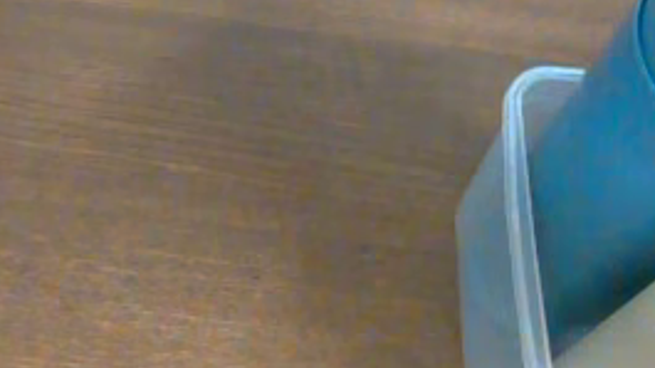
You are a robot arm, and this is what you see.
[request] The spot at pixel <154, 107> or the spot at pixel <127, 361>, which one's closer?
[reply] The spot at pixel <127, 361>.
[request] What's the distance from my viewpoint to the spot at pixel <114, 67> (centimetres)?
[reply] About 42.2cm.
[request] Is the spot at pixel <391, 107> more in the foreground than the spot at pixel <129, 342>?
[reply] No.
